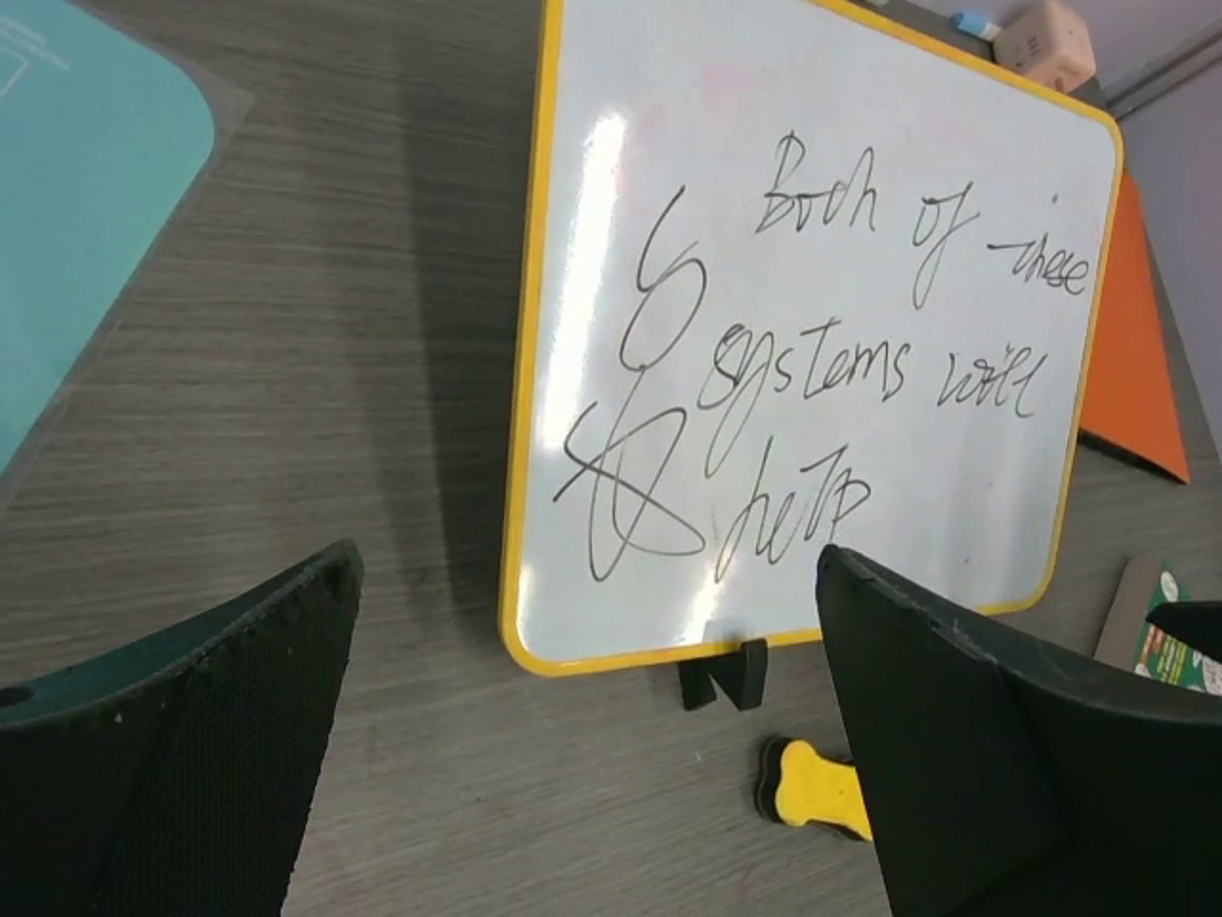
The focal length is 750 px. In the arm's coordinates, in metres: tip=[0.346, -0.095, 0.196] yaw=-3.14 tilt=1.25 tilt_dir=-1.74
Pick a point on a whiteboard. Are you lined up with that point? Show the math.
Whiteboard: pixel (816, 234)
Where the gripper would land if lowered vertically: (391, 636)
Offset right in the image ≈ 0.138 m
Offset up in the image ≈ 0.165 m
Image right, in the arm's axes = (cos(yaw), sin(yaw)) = (cos(-3.14), sin(-3.14)) = (-1.000, -0.002)
Image up, in the arm's axes = (-sin(yaw), cos(yaw)) = (0.002, -1.000)
Move = offset right × image right + offset up × image up = 0.138 × (-1.000, -0.002) + 0.165 × (0.002, -1.000) = (-0.138, -0.165) m
Target = tip + move = (0.346, -0.095) + (-0.138, -0.165) = (0.208, -0.260) m
Distance to move = √((-0.138)² + (-0.165)²) = 0.215 m
Lined up (within 0.02 m)? 0.215 ≥ 0.02, so no
